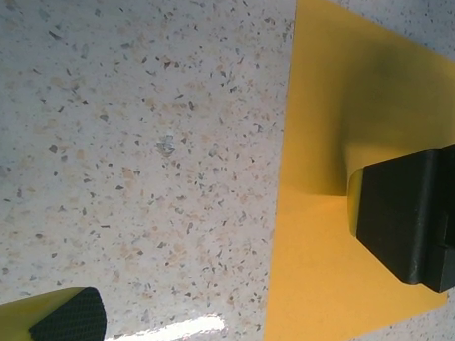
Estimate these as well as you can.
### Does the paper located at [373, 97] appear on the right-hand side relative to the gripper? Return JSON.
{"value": true}

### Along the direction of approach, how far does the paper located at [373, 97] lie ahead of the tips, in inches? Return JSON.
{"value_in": 6.6}

